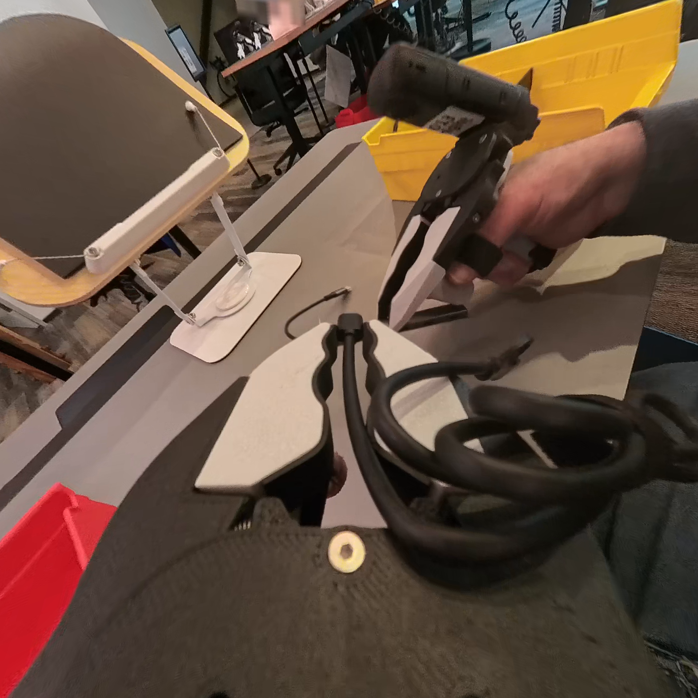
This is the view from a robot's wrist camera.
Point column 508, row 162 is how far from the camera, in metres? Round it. ~0.20 metres.
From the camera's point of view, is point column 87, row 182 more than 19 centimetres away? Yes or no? Yes.
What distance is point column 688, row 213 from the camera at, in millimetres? ~194 millimetres.
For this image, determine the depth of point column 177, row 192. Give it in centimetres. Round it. ~34 centimetres.
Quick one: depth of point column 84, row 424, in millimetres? ~449 millimetres.
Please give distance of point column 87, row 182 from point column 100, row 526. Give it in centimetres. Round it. ~35 centimetres.
